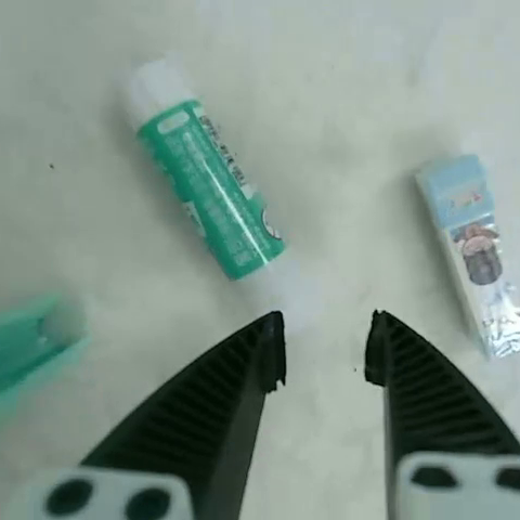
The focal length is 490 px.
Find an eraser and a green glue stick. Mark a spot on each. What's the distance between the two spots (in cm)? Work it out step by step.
Eraser: at (471, 255), depth: about 13.3 cm
Green glue stick: at (208, 183), depth: about 12.7 cm
Offset in the image plane: about 7.3 cm
Depth offset = 13.3 - 12.7 = 0.6 cm
Distance = sqrt(offset in the image plane^2 + depth offset^2) = sqrt(7.3^2 + 0.6^2) = 7.3 cm
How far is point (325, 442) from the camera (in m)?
0.162
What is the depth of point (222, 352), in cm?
11.6
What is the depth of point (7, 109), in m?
0.137
